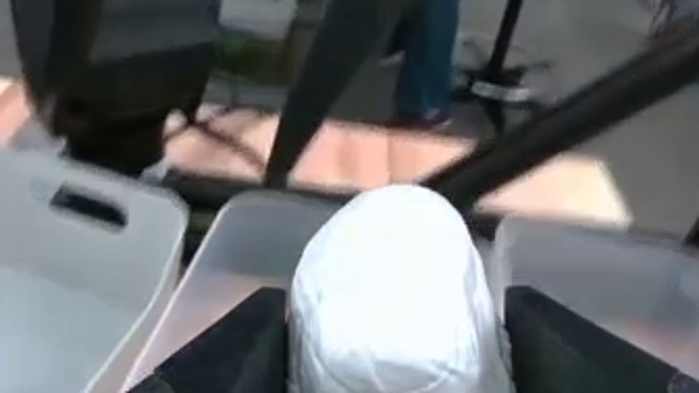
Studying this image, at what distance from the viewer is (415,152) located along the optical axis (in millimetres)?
544

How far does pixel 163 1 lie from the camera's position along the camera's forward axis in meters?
0.319

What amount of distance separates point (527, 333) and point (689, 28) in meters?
0.294

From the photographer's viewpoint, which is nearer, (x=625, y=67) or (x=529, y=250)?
(x=625, y=67)

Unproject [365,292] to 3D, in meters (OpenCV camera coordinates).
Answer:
(0.002, 0.013, 0.093)

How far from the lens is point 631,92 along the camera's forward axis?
335 millimetres

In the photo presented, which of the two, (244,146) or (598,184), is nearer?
(244,146)

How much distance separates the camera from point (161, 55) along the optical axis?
31.9 cm

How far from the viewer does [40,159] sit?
33.4 cm

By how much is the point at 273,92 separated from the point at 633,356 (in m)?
1.697

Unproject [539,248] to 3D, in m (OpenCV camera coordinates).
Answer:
(0.108, 0.030, 0.385)

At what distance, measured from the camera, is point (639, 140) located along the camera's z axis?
94.31 inches

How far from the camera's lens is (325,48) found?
0.125m

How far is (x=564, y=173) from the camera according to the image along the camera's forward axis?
1.813 ft

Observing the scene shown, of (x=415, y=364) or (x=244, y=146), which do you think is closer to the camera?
(x=415, y=364)

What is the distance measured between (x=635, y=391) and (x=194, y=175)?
37.2 cm

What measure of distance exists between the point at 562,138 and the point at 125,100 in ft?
0.720
